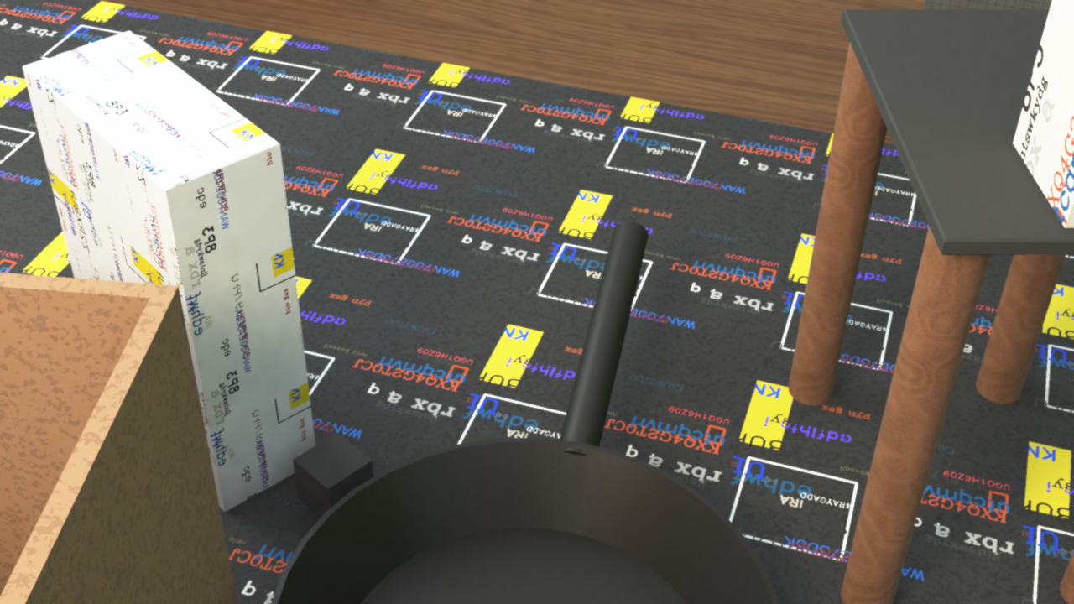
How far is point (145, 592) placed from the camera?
1.770 ft

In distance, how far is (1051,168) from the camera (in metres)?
0.562

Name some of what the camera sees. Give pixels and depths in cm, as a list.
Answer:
- block [330, 472]: 73.4 cm

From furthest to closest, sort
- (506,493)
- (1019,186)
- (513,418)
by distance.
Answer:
(513,418) > (506,493) > (1019,186)

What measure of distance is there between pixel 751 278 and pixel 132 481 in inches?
19.94

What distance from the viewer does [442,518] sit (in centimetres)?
73.1

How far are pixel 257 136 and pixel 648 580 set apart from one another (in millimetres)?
299

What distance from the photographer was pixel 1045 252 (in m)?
0.550

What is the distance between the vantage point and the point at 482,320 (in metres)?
0.881

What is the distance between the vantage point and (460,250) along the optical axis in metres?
0.939

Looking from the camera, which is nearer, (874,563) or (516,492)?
(874,563)

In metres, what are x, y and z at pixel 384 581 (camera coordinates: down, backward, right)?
(0.144, -0.711, -0.078)

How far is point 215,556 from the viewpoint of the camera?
632 millimetres

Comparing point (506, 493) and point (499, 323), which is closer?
point (506, 493)

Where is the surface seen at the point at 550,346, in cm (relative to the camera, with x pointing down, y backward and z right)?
(2.8, -86.3, 0.8)

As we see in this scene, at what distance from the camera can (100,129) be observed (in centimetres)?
65.5

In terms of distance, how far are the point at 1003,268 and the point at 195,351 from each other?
0.548m

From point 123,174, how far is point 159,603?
209mm
